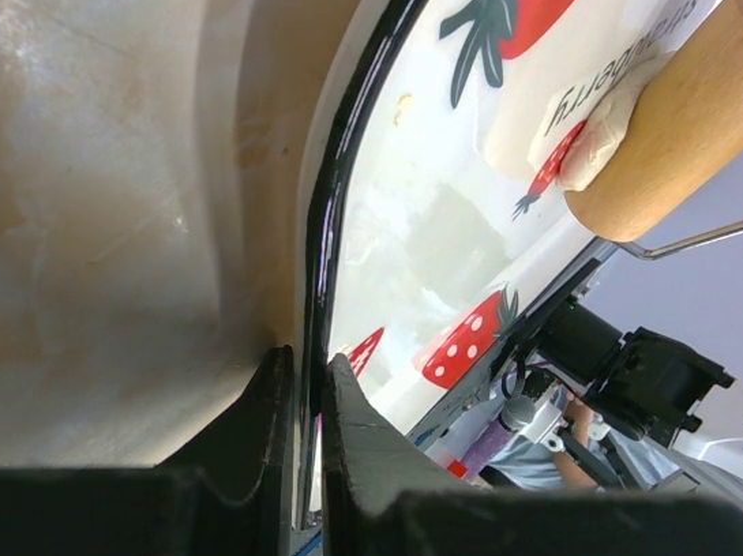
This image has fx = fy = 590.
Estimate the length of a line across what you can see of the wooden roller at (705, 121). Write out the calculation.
True size ≈ 3.9 cm
Endpoints: (661, 73), (736, 155)
Apparent size = √((736 - 661)² + (155 - 73)²) = 111 px
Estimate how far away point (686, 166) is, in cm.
21.4
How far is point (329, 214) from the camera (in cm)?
11.3
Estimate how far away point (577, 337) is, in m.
0.541
